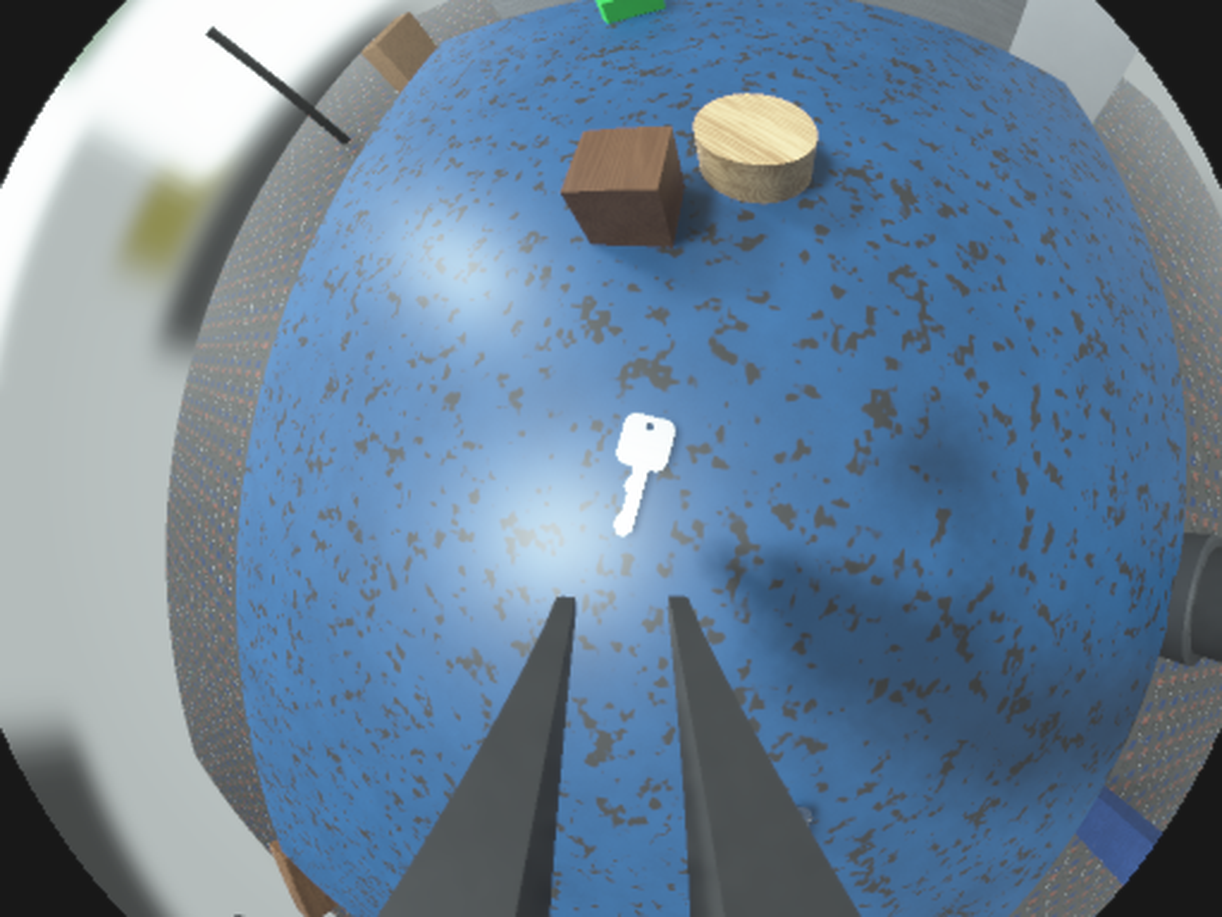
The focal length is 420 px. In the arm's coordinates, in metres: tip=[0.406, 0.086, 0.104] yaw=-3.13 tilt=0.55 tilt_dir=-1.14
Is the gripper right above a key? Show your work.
Key: pixel (643, 459)
Spot straight below the gripper: (664, 564)
Offset right in the image ≈ -0.009 m
Offset up in the image ≈ 0.043 m
Image right, in the arm's axes = (cos(yaw), sin(yaw)) = (cos(-3.13), sin(-3.13)) = (-1.000, -0.012)
Image up, in the arm's axes = (-sin(yaw), cos(yaw)) = (0.012, -1.000)
Move = offset right × image right + offset up × image up = -0.009 × (-1.000, -0.012) + 0.043 × (0.012, -1.000) = (0.010, -0.043) m
Goal = tip + move = (0.406, 0.086) + (0.010, -0.043) = (0.416, 0.043) m
Length of the move = √(0.010² + (-0.043)²) = 0.044 m
Lined up (within 0.02 m)? 0.044 ≥ 0.02, so no
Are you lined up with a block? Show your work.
Block: pixel (626, 187)
Spot straight below the gripper: (664, 564)
Offset right in the image ≈ -0.003 m
Offset up in the image ≈ 0.150 m
Image right, in the arm's axes = (cos(yaw), sin(yaw)) = (cos(-3.13), sin(-3.13)) = (-1.000, -0.012)
Image up, in the arm's axes = (-sin(yaw), cos(yaw)) = (0.012, -1.000)
Move = offset right × image right + offset up × image up = -0.003 × (-1.000, -0.012) + 0.150 × (0.012, -1.000) = (0.005, -0.150) m
Goal = tip + move = (0.406, 0.086) + (0.005, -0.150) = (0.411, -0.064) m
Length of the move = √(0.005² + (-0.150)²) = 0.150 m
Lined up (within 0.02 m)? 0.150 ≥ 0.02, so no
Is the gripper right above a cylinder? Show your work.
Cylinder: pixel (755, 146)
Spot straight below the gripper: (664, 564)
Offset right in the image ≈ 0.056 m
Offset up in the image ≈ 0.183 m
Image right, in the arm's axes = (cos(yaw), sin(yaw)) = (cos(-3.13), sin(-3.13)) = (-1.000, -0.012)
Image up, in the arm's axes = (-sin(yaw), cos(yaw)) = (0.012, -1.000)
Move = offset right × image right + offset up × image up = 0.056 × (-1.000, -0.012) + 0.183 × (0.012, -1.000) = (-0.054, -0.184) m
Goal = tip + move = (0.406, 0.086) + (-0.054, -0.184) = (0.352, -0.098) m
Length of the move = √((-0.054)² + (-0.184)²) = 0.192 m
Lined up (within 0.02 m)? 0.192 ≥ 0.02, so no
